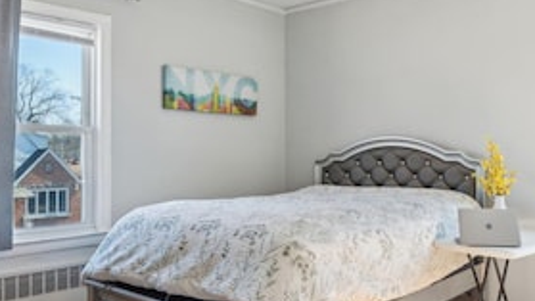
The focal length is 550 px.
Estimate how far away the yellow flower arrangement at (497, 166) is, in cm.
340.0
